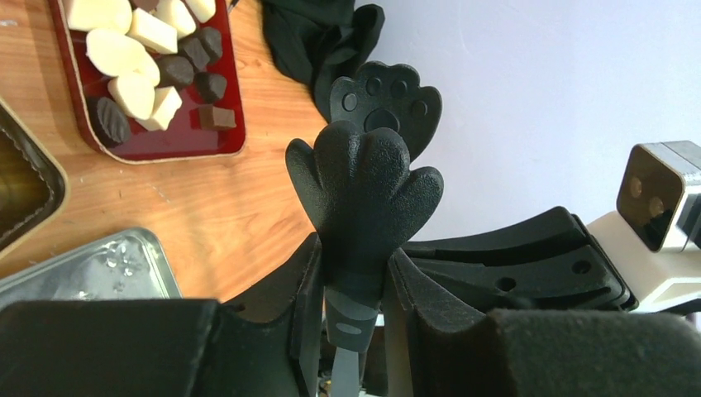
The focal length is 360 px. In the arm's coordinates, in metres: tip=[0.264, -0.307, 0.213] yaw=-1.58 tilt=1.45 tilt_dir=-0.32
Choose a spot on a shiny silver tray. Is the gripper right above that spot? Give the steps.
Shiny silver tray: at (112, 269)
Where the gripper would land: (54, 269)
Gap right in the image ≈ 0.038 m
Gap up in the image ≈ 0.006 m
Image right, in the arm's axes = (cos(yaw), sin(yaw)) = (cos(-1.58), sin(-1.58)) = (-0.009, -1.000)
Image up, in the arm's axes = (-sin(yaw), cos(yaw)) = (1.000, -0.009)
Move = gap right × image right + gap up × image up = 0.038 × (-0.009, -1.000) + 0.006 × (1.000, -0.009) = (0.006, -0.038) m
Goal = tip + move = (0.264, -0.307) + (0.006, -0.038) = (0.270, -0.345) m
Length of the move = √(0.006² + (-0.038)²) = 0.038 m
Lined up (within 0.02 m)? 0.038 ≥ 0.02, so no
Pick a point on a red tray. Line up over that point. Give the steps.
Red tray: at (183, 142)
Where the gripper would land: (54, 269)
Gap right in the image ≈ 0.069 m
Gap up in the image ≈ 0.128 m
Image right, in the arm's axes = (cos(yaw), sin(yaw)) = (cos(-1.58), sin(-1.58)) = (-0.009, -1.000)
Image up, in the arm's axes = (-sin(yaw), cos(yaw)) = (1.000, -0.009)
Move = gap right × image right + gap up × image up = 0.069 × (-0.009, -1.000) + 0.128 × (1.000, -0.009) = (0.127, -0.070) m
Goal = tip + move = (0.264, -0.307) + (0.127, -0.070) = (0.391, -0.377) m
Length of the move = √(0.127² + (-0.070)²) = 0.145 m
Lined up to begin with (within 0.02 m)? 0.145 ≥ 0.02, so no
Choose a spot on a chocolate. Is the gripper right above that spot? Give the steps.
Chocolate: at (110, 127)
Where the gripper would land: (54, 269)
Gap right in the image ≈ -0.003 m
Gap up in the image ≈ 0.097 m
Image right, in the arm's axes = (cos(yaw), sin(yaw)) = (cos(-1.58), sin(-1.58)) = (-0.009, -1.000)
Image up, in the arm's axes = (-sin(yaw), cos(yaw)) = (1.000, -0.009)
Move = gap right × image right + gap up × image up = -0.003 × (-0.009, -1.000) + 0.097 × (1.000, -0.009) = (0.097, 0.002) m
Goal = tip + move = (0.264, -0.307) + (0.097, 0.002) = (0.361, -0.305) m
Length of the move = √(0.097² + 0.002²) = 0.097 m
Lined up (within 0.02 m)? 0.097 ≥ 0.02, so no
